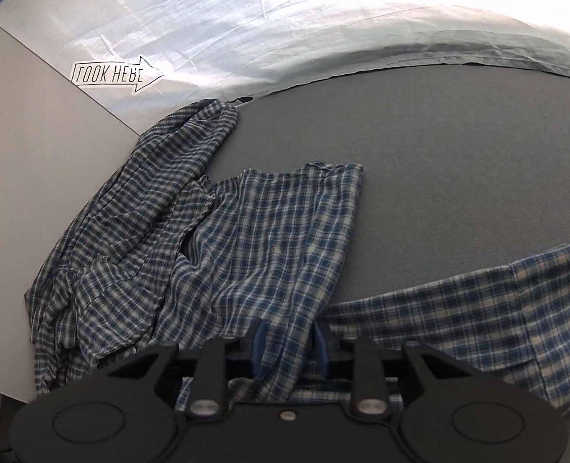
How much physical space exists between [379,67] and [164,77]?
11.44 inches

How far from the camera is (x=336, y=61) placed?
1.014 ft

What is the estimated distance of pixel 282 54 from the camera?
321mm

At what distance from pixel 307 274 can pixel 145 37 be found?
1.250 ft

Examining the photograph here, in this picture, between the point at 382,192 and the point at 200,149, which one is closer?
the point at 382,192

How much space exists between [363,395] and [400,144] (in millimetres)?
208

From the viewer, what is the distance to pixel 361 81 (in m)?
0.29

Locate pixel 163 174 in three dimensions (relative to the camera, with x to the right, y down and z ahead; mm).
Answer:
(-146, -70, 318)

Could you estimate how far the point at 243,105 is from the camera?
382mm

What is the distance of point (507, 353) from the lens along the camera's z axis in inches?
4.15

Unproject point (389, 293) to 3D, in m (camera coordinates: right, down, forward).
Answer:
(0.063, 0.037, 0.161)

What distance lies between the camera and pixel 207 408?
52 millimetres

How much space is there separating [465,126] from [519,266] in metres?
0.14

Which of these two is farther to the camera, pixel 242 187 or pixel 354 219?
pixel 242 187

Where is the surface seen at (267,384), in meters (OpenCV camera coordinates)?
(-0.009, 0.080, 0.134)

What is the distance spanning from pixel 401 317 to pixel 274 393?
81 mm

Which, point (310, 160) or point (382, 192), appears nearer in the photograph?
point (382, 192)

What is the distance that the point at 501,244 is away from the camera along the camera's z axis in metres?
0.14

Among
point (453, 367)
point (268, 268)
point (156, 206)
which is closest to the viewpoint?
point (453, 367)

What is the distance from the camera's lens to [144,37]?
0.951ft

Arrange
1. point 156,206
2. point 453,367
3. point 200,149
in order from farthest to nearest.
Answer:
point 200,149 > point 156,206 > point 453,367

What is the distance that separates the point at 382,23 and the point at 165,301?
0.37m

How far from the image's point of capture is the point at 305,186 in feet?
0.76
